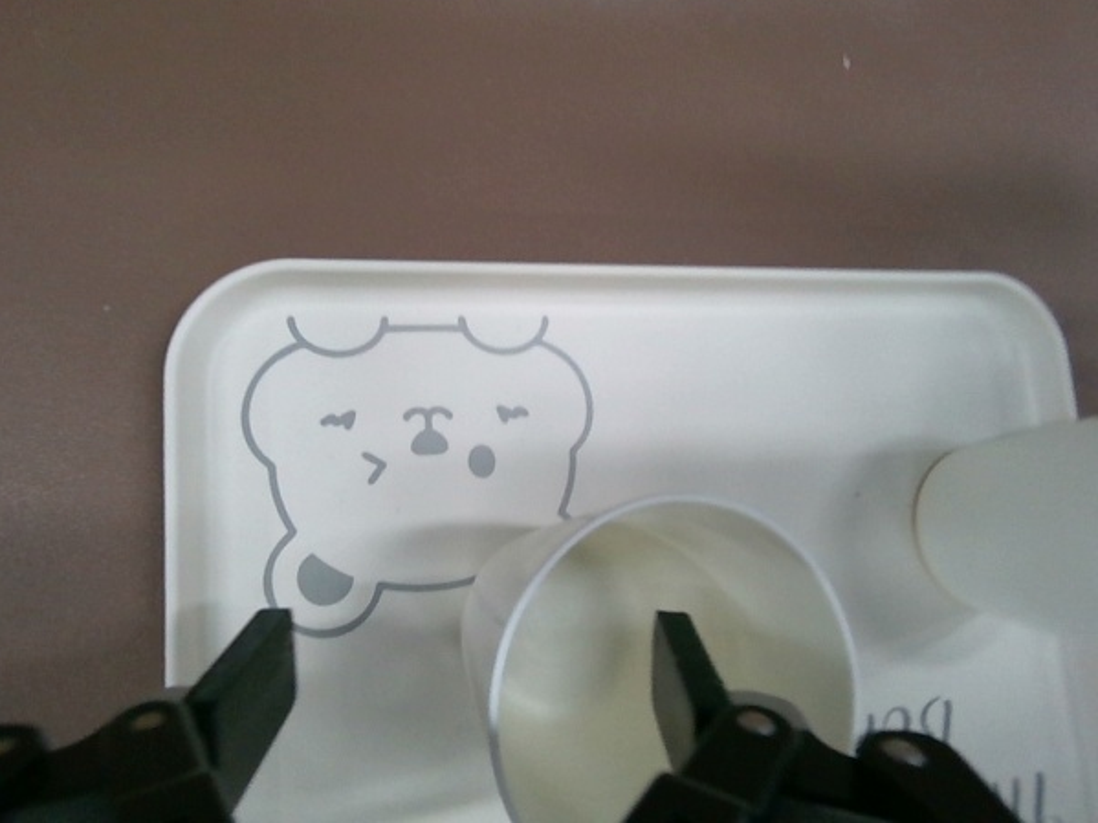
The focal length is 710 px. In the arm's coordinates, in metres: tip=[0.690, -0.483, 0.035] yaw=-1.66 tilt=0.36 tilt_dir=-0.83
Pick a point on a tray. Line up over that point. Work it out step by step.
Tray: at (695, 365)
Spot straight below the gripper: (472, 659)
Error right in the image ≈ 0.080 m
Error up in the image ≈ 0.080 m
Image right, in the arm's axes = (cos(yaw), sin(yaw)) = (cos(-1.66), sin(-1.66)) = (-0.089, -0.996)
Image up, in the arm's axes = (-sin(yaw), cos(yaw)) = (0.996, -0.089)
Move = error right × image right + error up × image up = 0.080 × (-0.089, -0.996) + 0.080 × (0.996, -0.089) = (0.073, -0.087) m
Target = tip + move = (0.690, -0.483) + (0.073, -0.087) = (0.763, -0.570) m
Length of the move = √(0.073² + (-0.087)²) = 0.114 m
Lined up to begin with (within 0.02 m)? 0.114 ≥ 0.02, so no
